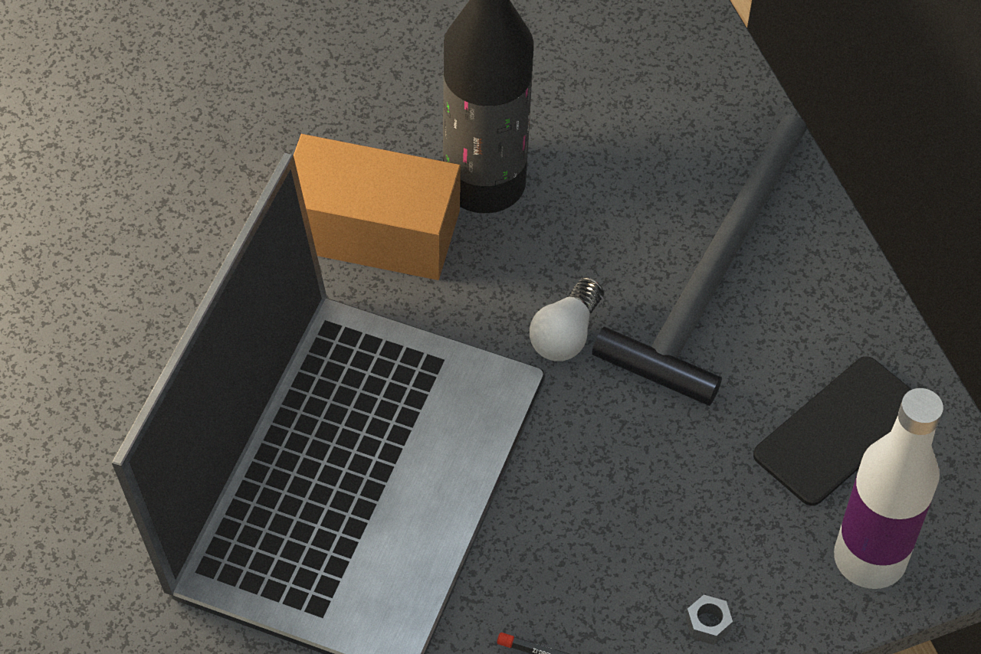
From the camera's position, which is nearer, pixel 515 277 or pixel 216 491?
pixel 216 491

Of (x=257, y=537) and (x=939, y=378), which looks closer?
(x=257, y=537)

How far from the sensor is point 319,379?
6.164ft

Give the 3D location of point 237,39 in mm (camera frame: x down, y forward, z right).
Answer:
(-274, 2108, -240)

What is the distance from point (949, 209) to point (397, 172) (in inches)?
27.38

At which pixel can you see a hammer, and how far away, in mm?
(703,282), 1929 mm

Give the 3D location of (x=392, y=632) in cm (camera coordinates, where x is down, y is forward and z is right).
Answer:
(24.1, 174.9, -7.7)

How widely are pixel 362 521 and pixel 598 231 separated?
0.37 metres

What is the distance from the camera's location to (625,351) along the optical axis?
1.89 meters

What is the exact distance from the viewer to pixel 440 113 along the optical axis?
2.06 meters

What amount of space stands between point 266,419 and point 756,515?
0.41 m

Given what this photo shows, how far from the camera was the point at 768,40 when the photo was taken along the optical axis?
8.765ft

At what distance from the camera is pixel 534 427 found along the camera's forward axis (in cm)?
187.2

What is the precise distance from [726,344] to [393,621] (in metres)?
0.39

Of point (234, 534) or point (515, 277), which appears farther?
point (515, 277)

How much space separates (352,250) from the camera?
1948 millimetres

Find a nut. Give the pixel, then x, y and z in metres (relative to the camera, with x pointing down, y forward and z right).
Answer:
(711, 608), at (0.225, 1.770, 0.176)

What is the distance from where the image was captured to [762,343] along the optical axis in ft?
6.32

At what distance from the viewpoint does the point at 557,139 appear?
204.8cm
